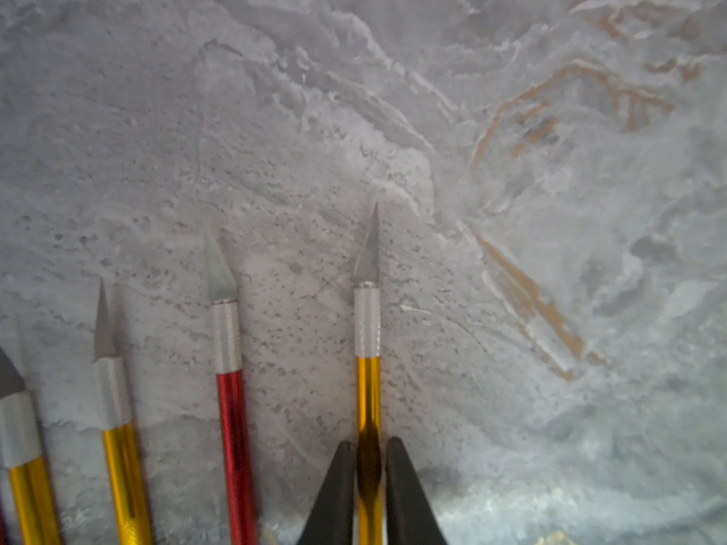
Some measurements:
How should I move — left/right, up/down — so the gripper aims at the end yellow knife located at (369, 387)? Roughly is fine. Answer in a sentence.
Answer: Lining the jaws up with the end yellow knife located at (369, 387) requires a translation of 0 mm to the left and 17 mm up.
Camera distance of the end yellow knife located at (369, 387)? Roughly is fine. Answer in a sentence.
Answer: The end yellow knife located at (369, 387) sits 95 mm from the camera.
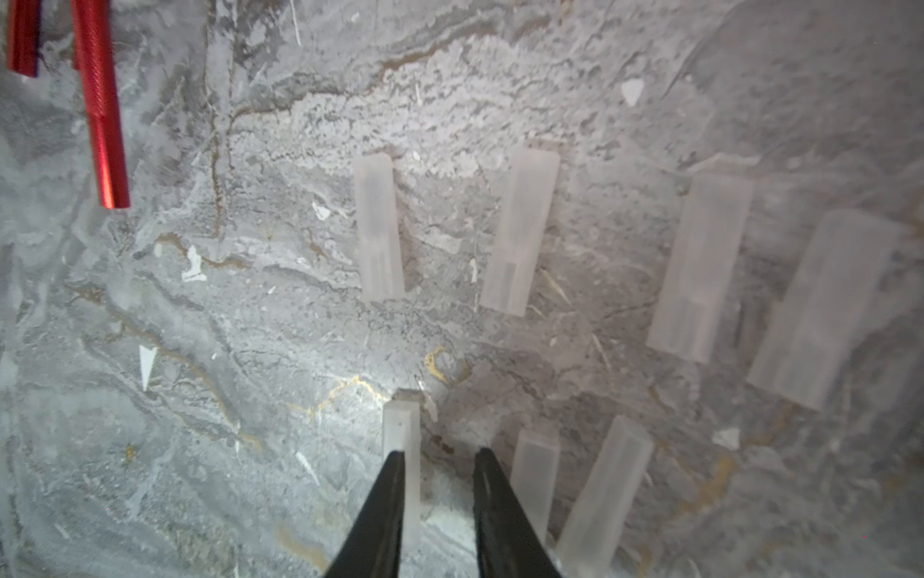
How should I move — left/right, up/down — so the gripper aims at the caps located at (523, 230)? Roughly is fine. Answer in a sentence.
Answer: Lining the jaws up with the caps located at (523, 230) requires a translation of 21 mm to the right and 60 mm up.
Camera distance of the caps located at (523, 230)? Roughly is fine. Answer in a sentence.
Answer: The caps located at (523, 230) sits 90 mm from the camera.
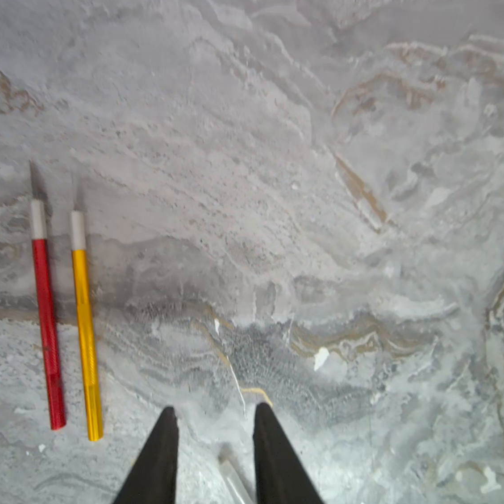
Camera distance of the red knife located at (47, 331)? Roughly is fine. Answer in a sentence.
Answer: The red knife located at (47, 331) sits 158 mm from the camera.
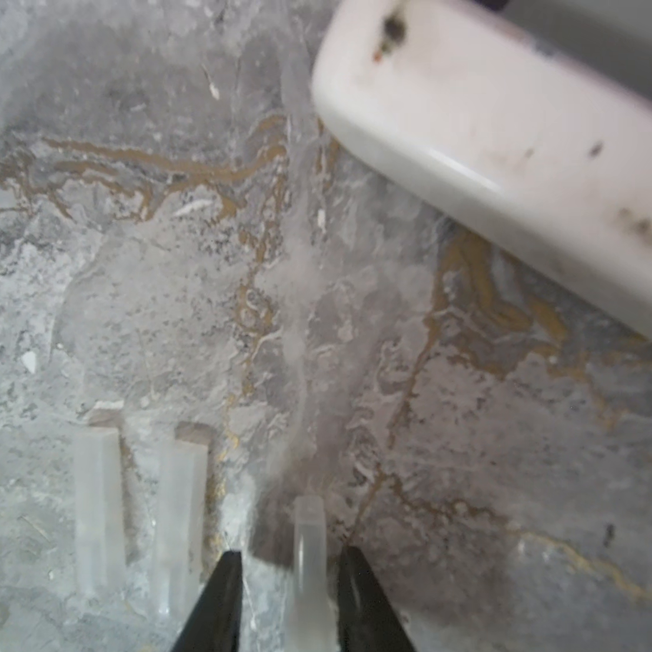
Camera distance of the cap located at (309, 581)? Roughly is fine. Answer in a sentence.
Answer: The cap located at (309, 581) sits 104 mm from the camera.
